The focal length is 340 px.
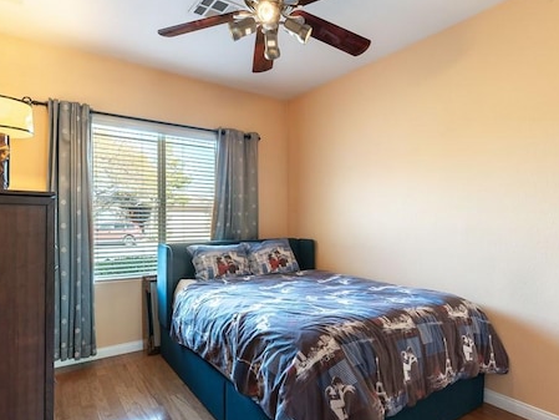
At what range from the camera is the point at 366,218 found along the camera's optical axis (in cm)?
335

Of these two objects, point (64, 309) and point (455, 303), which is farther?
point (64, 309)

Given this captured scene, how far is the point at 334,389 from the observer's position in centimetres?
146

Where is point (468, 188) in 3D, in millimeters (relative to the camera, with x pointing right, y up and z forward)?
(1397, 154, 2554)

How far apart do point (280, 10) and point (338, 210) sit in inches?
89.2

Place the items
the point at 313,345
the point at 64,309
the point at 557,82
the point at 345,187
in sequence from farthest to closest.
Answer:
the point at 345,187
the point at 64,309
the point at 557,82
the point at 313,345

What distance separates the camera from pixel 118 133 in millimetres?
3263

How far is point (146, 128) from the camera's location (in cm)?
336

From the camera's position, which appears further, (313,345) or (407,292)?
(407,292)

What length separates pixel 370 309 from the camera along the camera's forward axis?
200cm

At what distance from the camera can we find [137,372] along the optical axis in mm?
2803

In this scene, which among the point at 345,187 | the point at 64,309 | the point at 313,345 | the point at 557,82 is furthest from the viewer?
the point at 345,187

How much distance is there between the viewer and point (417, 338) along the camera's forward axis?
1.89 m

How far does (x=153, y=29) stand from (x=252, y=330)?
2.40 meters

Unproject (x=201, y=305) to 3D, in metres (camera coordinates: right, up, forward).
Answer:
(-0.54, -0.66, 2.36)

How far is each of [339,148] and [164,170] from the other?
5.97 feet

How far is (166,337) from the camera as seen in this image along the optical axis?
2.97 metres

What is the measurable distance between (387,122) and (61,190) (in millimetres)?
2877

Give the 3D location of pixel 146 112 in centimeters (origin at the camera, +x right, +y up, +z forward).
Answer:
(-129, 94, 335)

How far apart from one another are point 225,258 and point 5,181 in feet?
5.63

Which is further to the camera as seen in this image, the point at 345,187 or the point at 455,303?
the point at 345,187

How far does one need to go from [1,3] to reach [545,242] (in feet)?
12.8

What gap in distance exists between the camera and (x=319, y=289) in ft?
8.66
